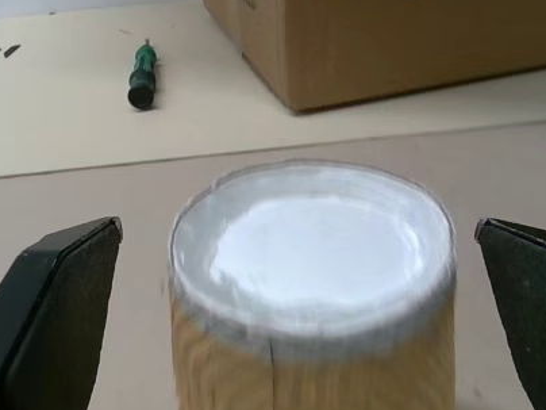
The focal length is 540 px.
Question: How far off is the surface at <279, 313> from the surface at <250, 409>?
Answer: 0.019m

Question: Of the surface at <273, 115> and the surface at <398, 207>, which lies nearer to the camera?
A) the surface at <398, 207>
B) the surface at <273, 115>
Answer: A

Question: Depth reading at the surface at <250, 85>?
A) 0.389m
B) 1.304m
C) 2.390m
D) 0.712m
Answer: A

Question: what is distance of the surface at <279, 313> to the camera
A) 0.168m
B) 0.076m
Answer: B

